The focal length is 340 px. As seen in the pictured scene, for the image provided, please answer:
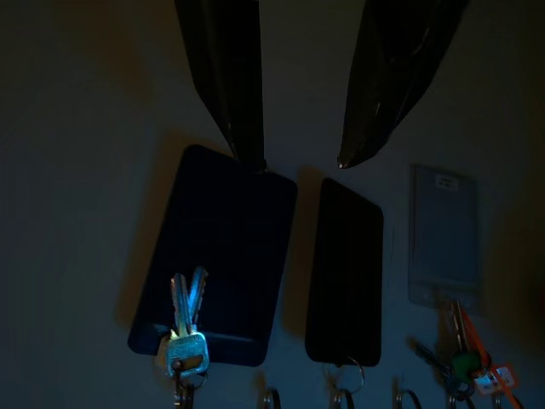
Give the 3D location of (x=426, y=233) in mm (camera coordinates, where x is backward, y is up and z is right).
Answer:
(-232, -19, 106)

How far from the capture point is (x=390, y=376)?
0.18 metres

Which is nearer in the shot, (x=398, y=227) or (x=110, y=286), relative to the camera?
(x=110, y=286)

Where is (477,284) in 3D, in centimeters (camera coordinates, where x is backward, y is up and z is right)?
(-23.5, -5.5, 14.4)

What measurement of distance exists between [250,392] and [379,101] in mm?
132

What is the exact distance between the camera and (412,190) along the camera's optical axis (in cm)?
23.9

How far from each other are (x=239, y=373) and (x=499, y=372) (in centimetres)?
14.2

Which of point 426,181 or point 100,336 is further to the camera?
point 426,181

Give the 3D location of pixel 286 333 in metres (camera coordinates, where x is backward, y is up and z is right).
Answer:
(-0.163, -0.062, 0.007)

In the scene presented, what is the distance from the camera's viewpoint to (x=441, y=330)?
207mm

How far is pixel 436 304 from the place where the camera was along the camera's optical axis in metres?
0.21

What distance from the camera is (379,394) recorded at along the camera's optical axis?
0.563ft

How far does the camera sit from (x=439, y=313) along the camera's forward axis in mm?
211

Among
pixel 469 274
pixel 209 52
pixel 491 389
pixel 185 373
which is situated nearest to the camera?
pixel 209 52

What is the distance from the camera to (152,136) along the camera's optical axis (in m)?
0.16

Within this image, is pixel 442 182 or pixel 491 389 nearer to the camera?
pixel 491 389

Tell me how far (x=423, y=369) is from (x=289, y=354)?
86 mm

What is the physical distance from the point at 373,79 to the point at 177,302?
0.11 metres

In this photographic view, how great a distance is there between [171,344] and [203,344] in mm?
12

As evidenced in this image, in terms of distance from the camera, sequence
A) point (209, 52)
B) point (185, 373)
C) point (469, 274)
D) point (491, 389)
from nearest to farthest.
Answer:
point (209, 52)
point (185, 373)
point (491, 389)
point (469, 274)

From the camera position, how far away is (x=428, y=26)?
0.06 meters

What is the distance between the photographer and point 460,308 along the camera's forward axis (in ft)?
0.68
